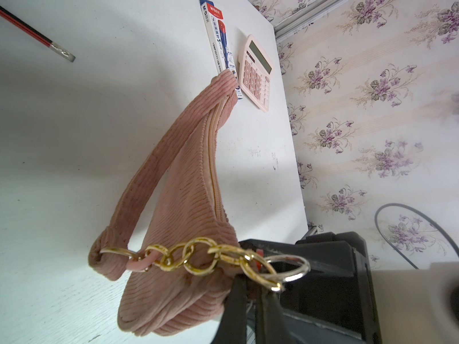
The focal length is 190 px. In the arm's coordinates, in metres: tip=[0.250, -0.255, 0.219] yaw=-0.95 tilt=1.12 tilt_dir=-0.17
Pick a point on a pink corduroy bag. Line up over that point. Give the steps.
Pink corduroy bag: pixel (167, 301)
Where the gripper would land: (253, 278)
Error right in the picture: about -0.015 m
Error up in the picture: about -0.014 m
Picture right, in the arm's axes = (cos(yaw), sin(yaw)) = (cos(-0.95), sin(-0.95)) = (0.582, -0.813)
Picture up, in the arm's axes = (-sin(yaw), cos(yaw)) = (0.813, 0.582)
Move = error right * picture right + error up * picture up = -0.015 * (0.582, -0.813) + (-0.014) * (0.813, 0.582) = (-0.020, 0.004) m
Goal = tip + move = (0.250, -0.255) + (-0.020, 0.004) = (0.230, -0.251) m
Length of the move = sqrt((-0.020)^2 + 0.004^2) = 0.02040 m
Lined up already (within 0.02 m)? 0.02040 >= 0.02, so no
